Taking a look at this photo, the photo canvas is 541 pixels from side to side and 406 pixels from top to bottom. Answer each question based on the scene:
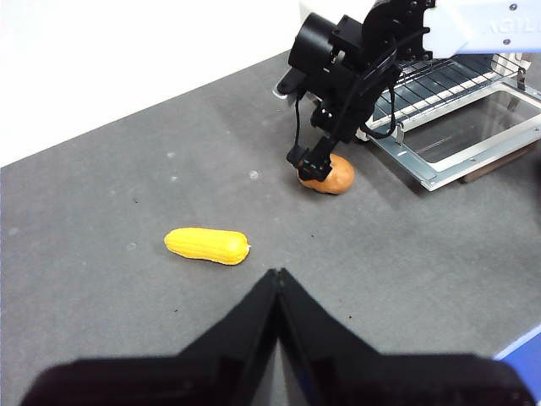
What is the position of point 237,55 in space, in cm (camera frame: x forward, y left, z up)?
(89.1, 9.0, 34.3)

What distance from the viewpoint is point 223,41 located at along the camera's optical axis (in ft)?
2.802

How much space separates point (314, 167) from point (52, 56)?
543 millimetres

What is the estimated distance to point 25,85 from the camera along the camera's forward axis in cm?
72.1

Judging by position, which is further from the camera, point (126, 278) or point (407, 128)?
point (407, 128)

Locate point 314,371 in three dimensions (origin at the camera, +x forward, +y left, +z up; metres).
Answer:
(0.068, -0.007, -0.030)

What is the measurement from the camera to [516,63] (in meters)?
0.679

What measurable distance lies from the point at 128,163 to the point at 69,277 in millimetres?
252

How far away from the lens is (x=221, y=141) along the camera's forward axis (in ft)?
2.465

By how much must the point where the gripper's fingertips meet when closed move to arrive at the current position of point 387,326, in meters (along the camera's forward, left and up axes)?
(0.340, -0.132, -0.118)

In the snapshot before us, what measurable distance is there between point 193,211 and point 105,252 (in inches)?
5.89

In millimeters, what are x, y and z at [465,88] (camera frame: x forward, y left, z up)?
(678, -331, 203)

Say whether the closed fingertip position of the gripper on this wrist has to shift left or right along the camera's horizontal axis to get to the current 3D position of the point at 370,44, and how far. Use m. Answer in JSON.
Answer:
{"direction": "right", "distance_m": 0.100}

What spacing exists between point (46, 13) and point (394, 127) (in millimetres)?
622

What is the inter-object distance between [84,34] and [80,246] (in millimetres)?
395

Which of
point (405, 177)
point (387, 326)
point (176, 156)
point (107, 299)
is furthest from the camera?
point (176, 156)

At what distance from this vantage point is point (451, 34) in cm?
37.5

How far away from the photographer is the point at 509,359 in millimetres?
419

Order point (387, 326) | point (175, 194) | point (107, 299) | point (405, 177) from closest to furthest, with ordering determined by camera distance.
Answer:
point (387, 326) → point (107, 299) → point (405, 177) → point (175, 194)

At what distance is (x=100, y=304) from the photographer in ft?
1.788

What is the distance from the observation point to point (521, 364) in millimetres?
414

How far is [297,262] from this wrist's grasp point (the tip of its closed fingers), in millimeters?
423

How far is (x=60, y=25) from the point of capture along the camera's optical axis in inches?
26.99

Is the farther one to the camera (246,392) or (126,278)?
(126,278)

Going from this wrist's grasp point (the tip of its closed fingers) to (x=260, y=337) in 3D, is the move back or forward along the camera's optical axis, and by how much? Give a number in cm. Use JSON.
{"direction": "back", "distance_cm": 3.5}

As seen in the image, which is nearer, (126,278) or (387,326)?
(387,326)

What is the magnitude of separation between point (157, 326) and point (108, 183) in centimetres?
32.6
